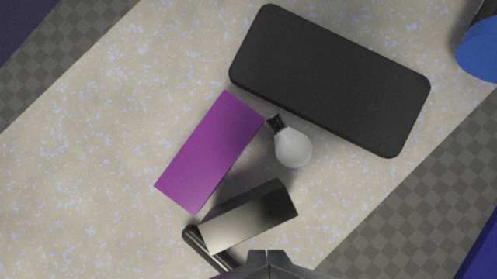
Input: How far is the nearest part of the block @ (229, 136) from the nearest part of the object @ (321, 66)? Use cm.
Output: ~1.2 cm.
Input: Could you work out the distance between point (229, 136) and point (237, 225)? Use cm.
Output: ~6.4 cm.
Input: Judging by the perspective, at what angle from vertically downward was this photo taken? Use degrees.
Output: ~3°.
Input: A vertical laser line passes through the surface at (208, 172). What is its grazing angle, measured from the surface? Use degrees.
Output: ~90°.
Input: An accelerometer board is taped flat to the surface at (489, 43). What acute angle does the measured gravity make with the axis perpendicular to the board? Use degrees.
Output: ~90°.
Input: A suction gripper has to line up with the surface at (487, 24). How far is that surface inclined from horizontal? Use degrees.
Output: ~73°.
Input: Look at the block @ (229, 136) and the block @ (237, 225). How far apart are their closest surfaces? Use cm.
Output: ~0.6 cm.
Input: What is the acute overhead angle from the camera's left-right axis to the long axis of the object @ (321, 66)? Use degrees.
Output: ~27°.
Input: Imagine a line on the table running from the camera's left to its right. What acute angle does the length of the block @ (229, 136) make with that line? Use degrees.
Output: ~54°.
